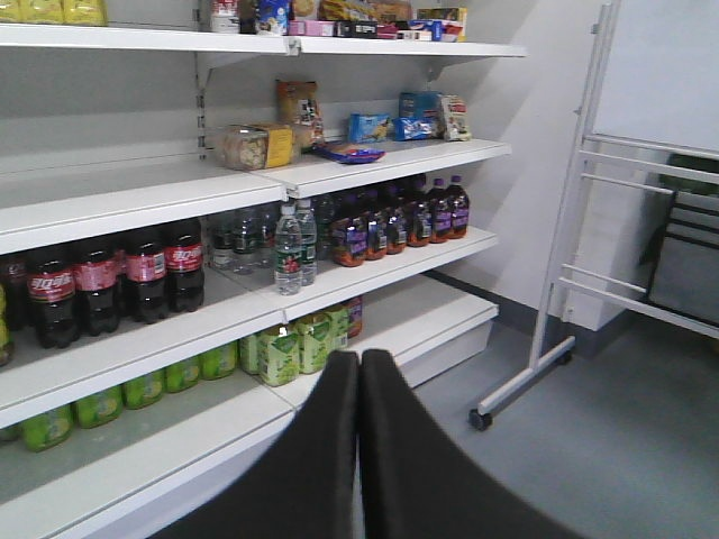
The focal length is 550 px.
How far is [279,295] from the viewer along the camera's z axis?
4.418 ft

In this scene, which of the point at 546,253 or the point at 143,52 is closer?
the point at 143,52

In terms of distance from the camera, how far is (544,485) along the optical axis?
4.541 ft

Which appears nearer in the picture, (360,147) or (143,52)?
(143,52)

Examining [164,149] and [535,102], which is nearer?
[164,149]

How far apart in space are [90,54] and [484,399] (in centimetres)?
138.8

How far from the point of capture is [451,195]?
5.695ft

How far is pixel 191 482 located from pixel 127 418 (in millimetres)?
224

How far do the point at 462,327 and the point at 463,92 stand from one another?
2.861 feet

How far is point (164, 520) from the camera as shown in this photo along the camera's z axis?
1162mm

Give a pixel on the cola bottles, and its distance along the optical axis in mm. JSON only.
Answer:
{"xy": [112, 275], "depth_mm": 1115}

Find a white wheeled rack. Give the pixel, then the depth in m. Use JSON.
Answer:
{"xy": [543, 364], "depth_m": 1.779}

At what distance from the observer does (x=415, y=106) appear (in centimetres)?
181.5

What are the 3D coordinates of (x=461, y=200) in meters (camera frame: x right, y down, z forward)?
(0.330, -0.165, 1.747)

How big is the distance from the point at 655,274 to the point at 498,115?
827 millimetres

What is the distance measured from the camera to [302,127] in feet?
4.942

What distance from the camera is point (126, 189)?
1089mm

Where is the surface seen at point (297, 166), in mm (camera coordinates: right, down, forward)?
(-142, -208, 1341)

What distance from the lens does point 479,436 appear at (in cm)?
154.0
